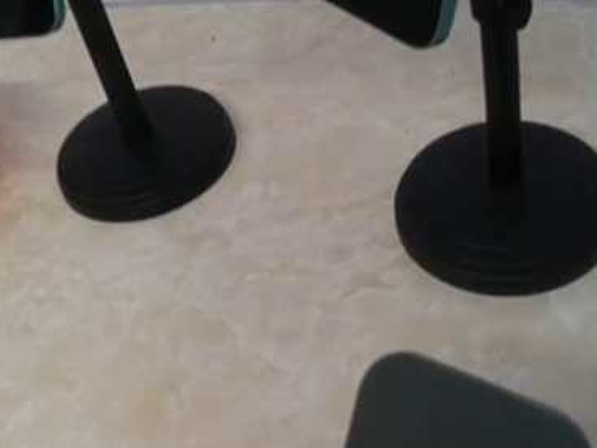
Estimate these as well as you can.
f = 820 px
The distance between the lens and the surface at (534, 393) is 0.34 metres.
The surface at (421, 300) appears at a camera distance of 0.39 metres.
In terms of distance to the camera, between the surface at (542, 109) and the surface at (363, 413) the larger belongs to the surface at (542, 109).
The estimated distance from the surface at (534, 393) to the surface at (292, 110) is 0.24 metres.
